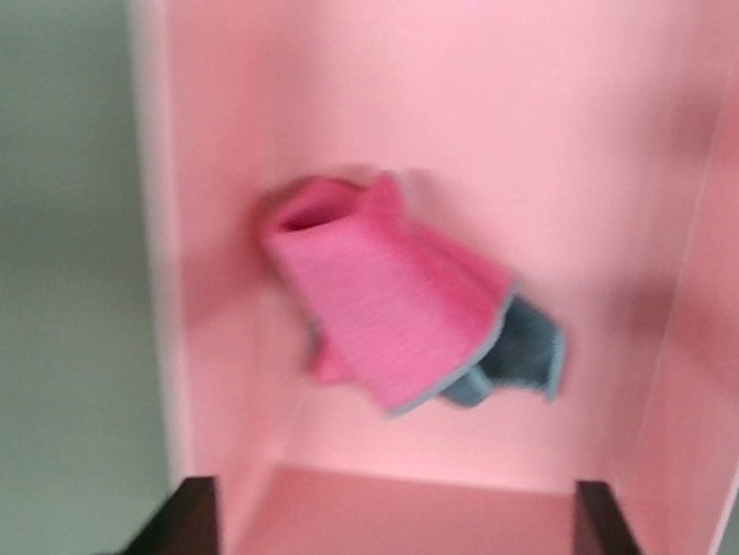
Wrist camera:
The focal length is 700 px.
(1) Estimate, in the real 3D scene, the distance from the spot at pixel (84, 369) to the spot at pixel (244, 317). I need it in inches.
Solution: 5.2 in.
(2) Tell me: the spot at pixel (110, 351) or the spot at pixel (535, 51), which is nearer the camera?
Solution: The spot at pixel (535, 51).
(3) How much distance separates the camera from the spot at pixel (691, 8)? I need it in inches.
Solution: 11.7 in.
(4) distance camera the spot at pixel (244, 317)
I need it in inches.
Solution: 14.1 in.
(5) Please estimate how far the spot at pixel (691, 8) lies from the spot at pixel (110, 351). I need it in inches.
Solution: 14.3 in.
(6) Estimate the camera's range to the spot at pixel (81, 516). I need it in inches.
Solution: 18.9 in.
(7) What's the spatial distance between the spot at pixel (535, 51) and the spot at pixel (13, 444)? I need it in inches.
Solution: 15.5 in.
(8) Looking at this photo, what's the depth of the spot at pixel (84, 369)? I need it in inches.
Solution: 17.0 in.
